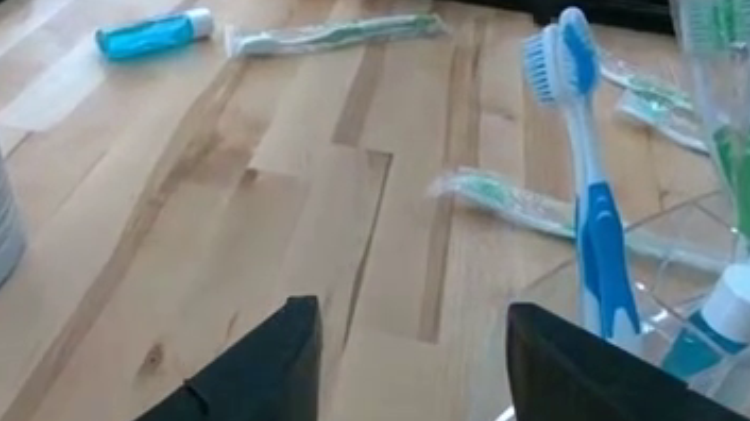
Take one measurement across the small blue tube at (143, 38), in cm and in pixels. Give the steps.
True span: about 9.1 cm
Edge pixels: (100, 48), (212, 23)
Span in the image = sqrt((212 - 100)^2 + (48 - 23)^2) = 115 px
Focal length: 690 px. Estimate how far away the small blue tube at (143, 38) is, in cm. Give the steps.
Depth = focal length * true span / span in the image = 690 * 9.1 / 115 = 54.6 cm
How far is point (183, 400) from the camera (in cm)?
7.3
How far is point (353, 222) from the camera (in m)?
0.402
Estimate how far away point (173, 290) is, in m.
0.350
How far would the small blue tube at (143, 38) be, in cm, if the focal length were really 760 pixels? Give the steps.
Depth = focal length * true span / span in the image = 760 * 9.1 / 115 = 60.1 cm
